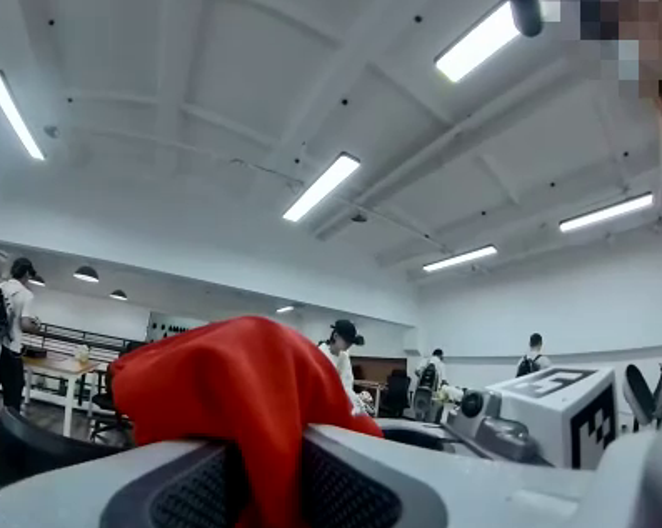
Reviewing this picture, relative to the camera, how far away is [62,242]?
7.688 feet

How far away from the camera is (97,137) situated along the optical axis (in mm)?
2514

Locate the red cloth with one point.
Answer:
(265, 435)

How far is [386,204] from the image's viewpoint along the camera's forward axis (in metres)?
4.053

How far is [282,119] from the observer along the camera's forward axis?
2.884 metres

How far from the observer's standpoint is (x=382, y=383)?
598.9 cm

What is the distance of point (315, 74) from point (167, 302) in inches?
222.84

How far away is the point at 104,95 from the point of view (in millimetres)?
2020

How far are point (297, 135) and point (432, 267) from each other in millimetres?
3041

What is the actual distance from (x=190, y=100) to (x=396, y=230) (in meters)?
3.853

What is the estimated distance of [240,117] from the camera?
2.800 metres

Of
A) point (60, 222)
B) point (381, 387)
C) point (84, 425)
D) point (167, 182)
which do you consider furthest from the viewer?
point (381, 387)

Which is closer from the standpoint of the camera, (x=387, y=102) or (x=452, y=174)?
(x=387, y=102)

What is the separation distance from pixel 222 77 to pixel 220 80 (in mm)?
49

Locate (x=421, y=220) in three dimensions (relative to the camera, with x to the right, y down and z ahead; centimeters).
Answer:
(152.9, -74.6, 437.0)

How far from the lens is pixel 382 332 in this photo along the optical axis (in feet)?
20.859

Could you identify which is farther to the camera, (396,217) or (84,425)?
(396,217)

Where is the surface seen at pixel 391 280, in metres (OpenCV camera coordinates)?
(1.367, 0.360, 5.828)
